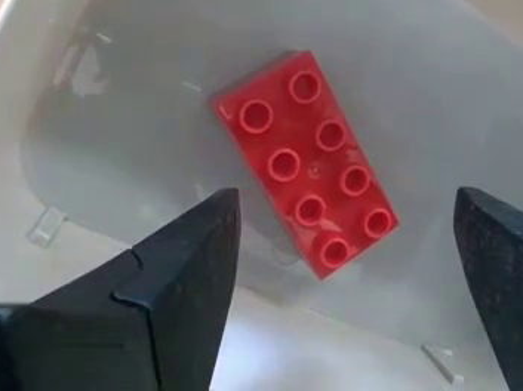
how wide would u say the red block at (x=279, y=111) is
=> ~3.1 cm
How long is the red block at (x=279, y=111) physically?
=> ~6.4 cm
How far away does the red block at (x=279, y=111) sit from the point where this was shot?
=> ~14.3 cm
